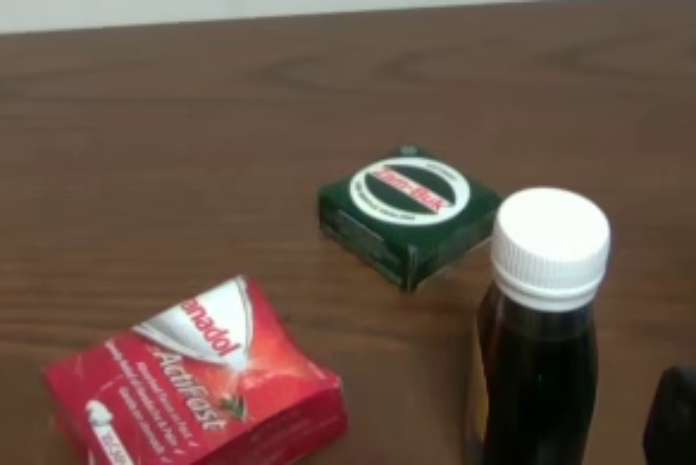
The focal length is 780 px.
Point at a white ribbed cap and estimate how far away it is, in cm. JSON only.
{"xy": [549, 227], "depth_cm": 20.7}
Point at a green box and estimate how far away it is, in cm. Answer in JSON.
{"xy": [406, 211], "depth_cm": 35.7}
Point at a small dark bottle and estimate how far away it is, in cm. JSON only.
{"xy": [532, 375], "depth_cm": 21.7}
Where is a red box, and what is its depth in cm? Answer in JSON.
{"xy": [194, 401], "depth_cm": 26.2}
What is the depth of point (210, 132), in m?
0.482
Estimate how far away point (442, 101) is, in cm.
49.0
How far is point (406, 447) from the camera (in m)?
0.281
